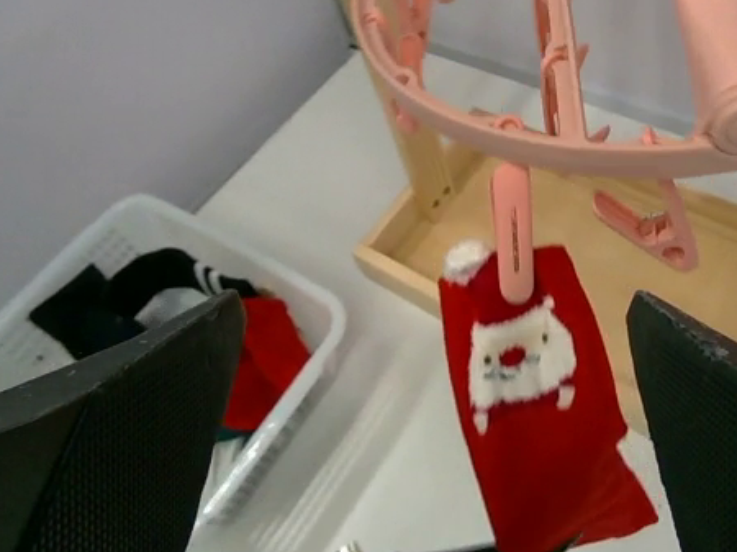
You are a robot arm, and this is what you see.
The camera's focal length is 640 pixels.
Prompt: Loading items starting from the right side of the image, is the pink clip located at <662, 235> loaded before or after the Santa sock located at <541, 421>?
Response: Before.

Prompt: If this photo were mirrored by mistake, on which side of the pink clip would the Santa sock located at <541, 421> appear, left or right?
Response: Right.

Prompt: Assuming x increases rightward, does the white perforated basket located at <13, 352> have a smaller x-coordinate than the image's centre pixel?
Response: Yes.

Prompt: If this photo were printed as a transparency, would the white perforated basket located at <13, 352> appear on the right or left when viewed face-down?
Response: Right.

